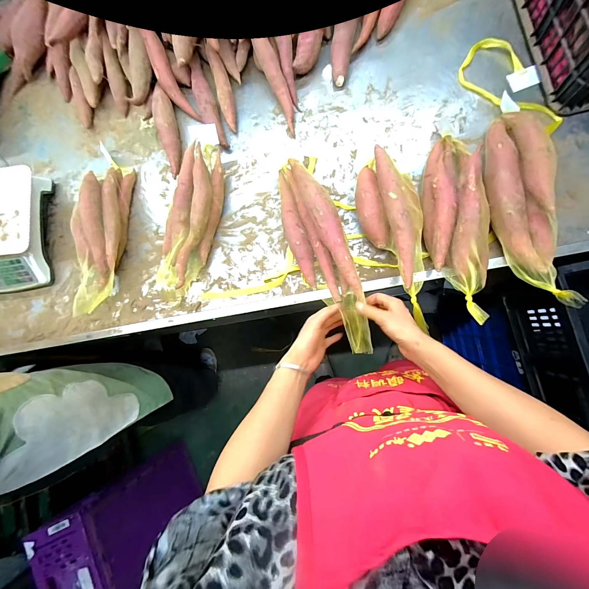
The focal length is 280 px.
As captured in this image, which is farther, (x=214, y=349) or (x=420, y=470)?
(x=214, y=349)

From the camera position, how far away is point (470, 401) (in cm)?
37.2

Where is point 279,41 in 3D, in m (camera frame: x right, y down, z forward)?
(-0.033, -0.567, 0.627)

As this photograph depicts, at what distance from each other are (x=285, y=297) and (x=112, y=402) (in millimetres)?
511

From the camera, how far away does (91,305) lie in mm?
620

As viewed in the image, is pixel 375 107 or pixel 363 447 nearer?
pixel 363 447

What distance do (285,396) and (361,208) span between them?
1.259 feet

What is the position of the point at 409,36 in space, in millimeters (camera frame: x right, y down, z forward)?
(265, -591, 642)

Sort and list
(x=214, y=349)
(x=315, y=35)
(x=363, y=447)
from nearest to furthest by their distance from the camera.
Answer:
(x=363, y=447) → (x=315, y=35) → (x=214, y=349)

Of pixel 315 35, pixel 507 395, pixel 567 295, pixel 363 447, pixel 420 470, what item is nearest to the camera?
pixel 420 470

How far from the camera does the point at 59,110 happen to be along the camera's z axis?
78.4cm

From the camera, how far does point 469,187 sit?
49.1cm

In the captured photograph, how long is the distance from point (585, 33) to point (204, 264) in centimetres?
81.8

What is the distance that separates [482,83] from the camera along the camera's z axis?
1.962 feet

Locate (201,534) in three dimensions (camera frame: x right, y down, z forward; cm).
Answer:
(-8.1, 21.1, 24.6)

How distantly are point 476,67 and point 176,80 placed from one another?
2.253 feet

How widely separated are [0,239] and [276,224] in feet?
2.160

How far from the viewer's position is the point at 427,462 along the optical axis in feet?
0.697

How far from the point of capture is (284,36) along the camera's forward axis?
0.616 meters

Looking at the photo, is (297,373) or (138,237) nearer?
(297,373)

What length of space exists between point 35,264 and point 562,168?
1.173 meters

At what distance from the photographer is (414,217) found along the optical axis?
501mm

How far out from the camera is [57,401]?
618 mm
